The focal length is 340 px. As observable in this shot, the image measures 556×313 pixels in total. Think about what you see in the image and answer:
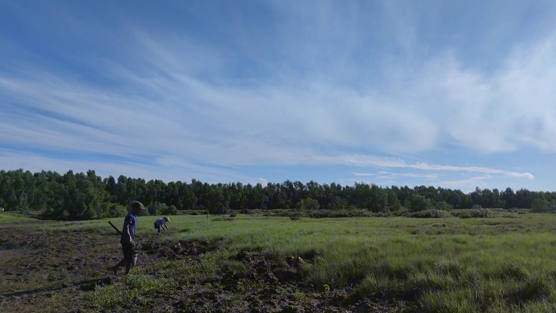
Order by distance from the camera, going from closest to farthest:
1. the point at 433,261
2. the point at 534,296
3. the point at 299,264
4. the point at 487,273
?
the point at 534,296
the point at 487,273
the point at 433,261
the point at 299,264

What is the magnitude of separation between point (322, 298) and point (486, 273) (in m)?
2.99

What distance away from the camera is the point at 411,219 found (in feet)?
109

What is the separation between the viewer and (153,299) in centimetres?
656

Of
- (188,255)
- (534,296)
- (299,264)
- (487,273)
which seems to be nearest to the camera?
(534,296)

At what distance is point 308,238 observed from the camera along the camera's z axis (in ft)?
43.2

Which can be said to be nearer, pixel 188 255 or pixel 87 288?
pixel 87 288

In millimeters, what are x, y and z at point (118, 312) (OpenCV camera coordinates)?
(-2787, 2721, 5938)

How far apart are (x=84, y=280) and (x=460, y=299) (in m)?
8.43

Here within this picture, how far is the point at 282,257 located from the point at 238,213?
70885 millimetres

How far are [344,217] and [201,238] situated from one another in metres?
35.9

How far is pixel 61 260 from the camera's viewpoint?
11594mm

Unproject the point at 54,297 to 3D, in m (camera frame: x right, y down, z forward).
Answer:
(-4.56, 2.87, 6.92)

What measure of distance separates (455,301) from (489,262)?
99.7 inches

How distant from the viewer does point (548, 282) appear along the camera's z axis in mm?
5234

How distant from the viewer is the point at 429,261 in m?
7.27

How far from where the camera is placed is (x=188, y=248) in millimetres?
13195

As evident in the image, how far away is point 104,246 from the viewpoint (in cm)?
1530

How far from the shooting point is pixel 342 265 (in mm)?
7793

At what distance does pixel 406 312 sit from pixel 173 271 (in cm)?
627

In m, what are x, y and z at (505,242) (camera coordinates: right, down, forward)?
(6.78, 2.54, 10.10)

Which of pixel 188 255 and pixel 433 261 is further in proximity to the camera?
pixel 188 255

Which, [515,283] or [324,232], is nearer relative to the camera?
[515,283]
